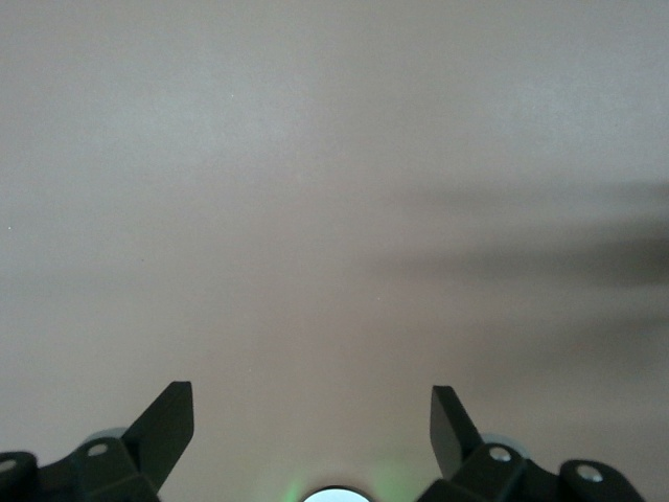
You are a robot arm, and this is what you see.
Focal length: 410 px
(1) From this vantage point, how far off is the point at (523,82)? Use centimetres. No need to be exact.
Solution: That's 53 centimetres.
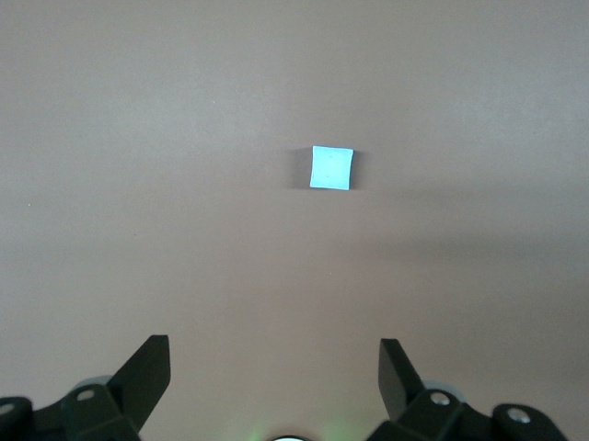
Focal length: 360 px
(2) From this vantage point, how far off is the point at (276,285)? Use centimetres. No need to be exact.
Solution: That's 63 centimetres.
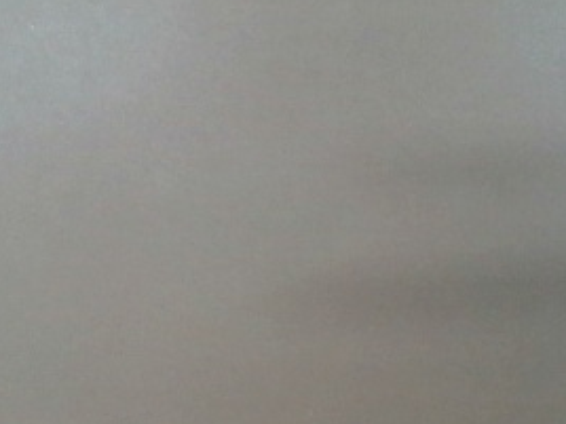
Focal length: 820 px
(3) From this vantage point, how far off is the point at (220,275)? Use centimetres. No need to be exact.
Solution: That's 60 centimetres.
